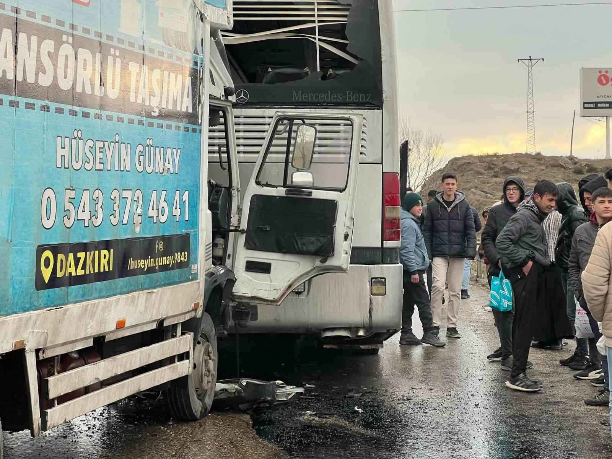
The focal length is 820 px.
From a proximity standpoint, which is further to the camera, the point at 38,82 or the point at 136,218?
the point at 136,218

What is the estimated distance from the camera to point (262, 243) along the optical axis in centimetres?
657

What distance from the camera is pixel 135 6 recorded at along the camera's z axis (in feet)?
15.6

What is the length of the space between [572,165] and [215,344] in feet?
247

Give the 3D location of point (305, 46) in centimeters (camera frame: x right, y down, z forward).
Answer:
(0, -175, 778)

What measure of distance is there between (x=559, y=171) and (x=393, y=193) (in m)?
71.0

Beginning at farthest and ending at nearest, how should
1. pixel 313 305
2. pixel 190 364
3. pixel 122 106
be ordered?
pixel 313 305, pixel 190 364, pixel 122 106

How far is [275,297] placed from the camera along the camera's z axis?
654cm

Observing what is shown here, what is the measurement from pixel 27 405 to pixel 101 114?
158cm

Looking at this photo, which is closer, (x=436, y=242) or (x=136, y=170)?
(x=136, y=170)

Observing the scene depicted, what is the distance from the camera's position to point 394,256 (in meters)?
7.23

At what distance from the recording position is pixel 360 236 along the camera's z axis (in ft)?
23.6

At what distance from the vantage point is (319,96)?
23.5 ft

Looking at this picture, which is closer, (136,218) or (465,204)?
(136,218)

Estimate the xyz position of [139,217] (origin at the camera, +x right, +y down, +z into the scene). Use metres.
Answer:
(-1.00, -0.07, 4.87)

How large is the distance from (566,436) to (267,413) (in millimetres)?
2202

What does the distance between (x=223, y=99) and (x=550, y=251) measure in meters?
4.10

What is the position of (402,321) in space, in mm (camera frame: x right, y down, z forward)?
(1196, 1130, 10062)

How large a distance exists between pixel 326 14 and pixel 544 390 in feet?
12.8

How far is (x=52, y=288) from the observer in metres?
4.03

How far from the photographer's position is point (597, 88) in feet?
219

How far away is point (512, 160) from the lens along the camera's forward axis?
7700 cm

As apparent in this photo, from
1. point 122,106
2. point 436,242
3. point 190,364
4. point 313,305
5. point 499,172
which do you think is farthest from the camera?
point 499,172
